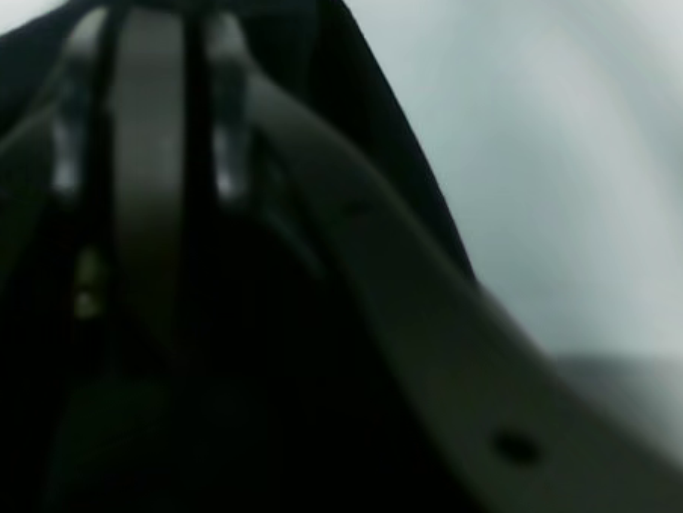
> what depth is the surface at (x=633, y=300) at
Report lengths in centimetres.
21.9 centimetres
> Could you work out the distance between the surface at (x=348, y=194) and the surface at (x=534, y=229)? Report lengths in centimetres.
13.7 centimetres
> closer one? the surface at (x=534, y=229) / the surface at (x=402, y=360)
the surface at (x=402, y=360)
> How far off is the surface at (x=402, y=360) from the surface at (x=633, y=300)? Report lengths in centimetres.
16.2 centimetres
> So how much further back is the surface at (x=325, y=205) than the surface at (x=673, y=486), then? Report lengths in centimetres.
2.3 centimetres
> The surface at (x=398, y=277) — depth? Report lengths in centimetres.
7.9 centimetres
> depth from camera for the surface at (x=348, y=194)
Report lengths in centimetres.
8.8 centimetres
